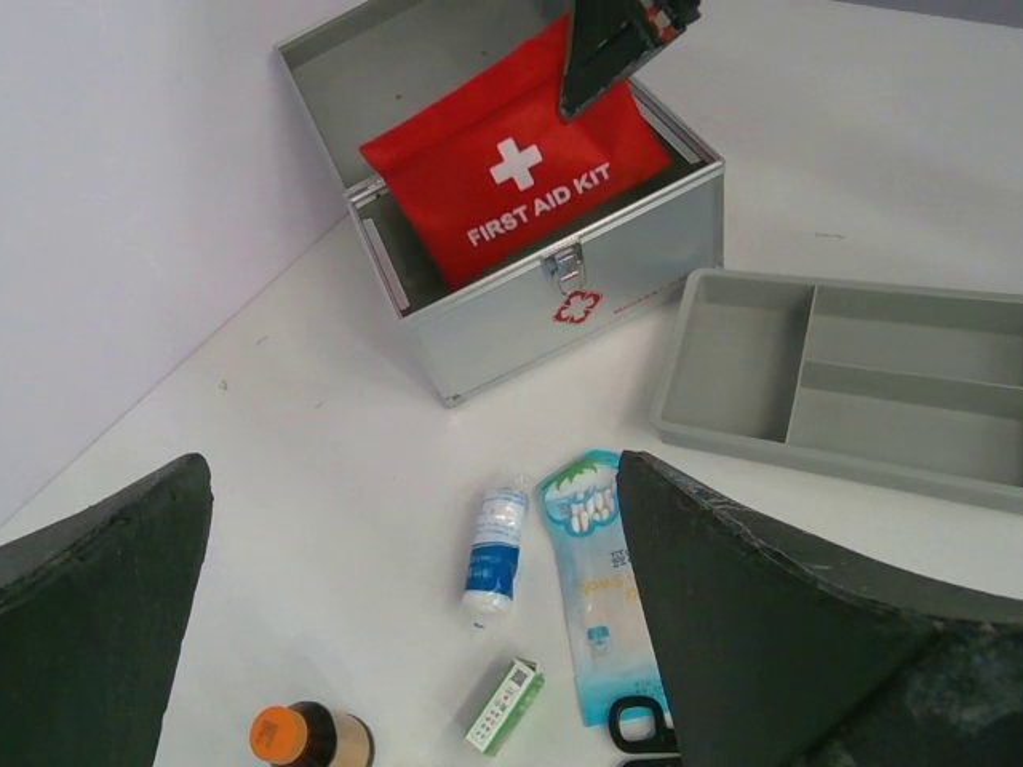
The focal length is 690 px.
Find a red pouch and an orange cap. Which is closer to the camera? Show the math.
Red pouch: at (496, 171), depth ≈ 49.1 cm
Orange cap: at (280, 726), depth ≈ 37.9 cm
Comparison: 37.9 < 49.1
Closer to the camera: orange cap
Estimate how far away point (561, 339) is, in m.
0.552
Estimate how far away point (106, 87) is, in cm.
54.5
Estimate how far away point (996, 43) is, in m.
0.595
